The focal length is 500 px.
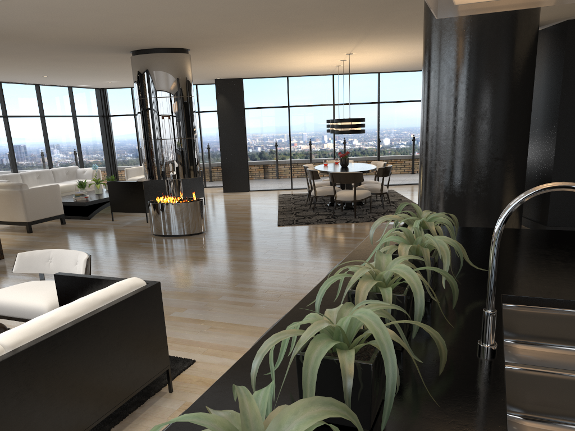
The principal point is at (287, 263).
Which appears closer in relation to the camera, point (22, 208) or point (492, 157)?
point (492, 157)

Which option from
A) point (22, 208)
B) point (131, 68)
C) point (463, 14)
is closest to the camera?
point (463, 14)

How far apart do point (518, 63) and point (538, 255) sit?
1.91m

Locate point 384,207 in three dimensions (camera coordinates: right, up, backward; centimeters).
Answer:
(185, 106, -948)

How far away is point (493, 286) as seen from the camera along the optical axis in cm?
119

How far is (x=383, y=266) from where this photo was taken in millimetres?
1341

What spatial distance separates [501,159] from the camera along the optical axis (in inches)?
137

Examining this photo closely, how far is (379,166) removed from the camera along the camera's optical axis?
10205mm

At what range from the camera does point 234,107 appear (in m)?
12.1

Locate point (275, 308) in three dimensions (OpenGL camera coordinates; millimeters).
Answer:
(-111, -419, -4573)

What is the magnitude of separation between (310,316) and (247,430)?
1.43ft

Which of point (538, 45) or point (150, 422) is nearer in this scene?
point (150, 422)

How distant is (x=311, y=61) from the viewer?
30.4 feet

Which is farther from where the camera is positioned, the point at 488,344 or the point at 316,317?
the point at 488,344

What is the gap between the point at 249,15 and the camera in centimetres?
519

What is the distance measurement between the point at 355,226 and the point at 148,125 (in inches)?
139

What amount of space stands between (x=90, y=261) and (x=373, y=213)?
5882mm

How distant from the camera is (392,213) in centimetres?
882

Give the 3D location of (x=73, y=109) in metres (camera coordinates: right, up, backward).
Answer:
(-5.32, 3.83, -12.34)

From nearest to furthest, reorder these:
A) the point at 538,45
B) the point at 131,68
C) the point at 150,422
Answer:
1. the point at 150,422
2. the point at 538,45
3. the point at 131,68

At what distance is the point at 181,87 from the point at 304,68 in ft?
13.4

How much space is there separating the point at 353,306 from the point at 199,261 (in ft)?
17.6

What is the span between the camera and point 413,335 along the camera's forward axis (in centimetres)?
122
